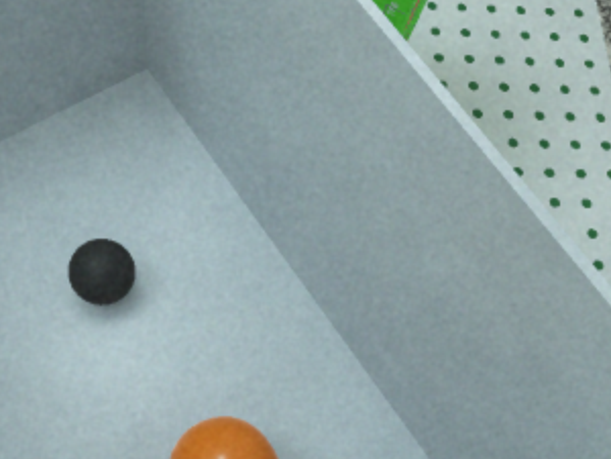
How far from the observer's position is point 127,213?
1.546ft

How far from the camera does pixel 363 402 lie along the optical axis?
447 mm

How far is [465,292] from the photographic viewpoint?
0.322m

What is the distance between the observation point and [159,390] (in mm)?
426

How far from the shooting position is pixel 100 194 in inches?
18.63

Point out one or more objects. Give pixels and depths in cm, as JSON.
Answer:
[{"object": "ball", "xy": [102, 272], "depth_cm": 41.1}]

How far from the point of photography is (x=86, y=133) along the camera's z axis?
0.490 m

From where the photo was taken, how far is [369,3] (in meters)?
0.290

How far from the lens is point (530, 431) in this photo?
332 millimetres
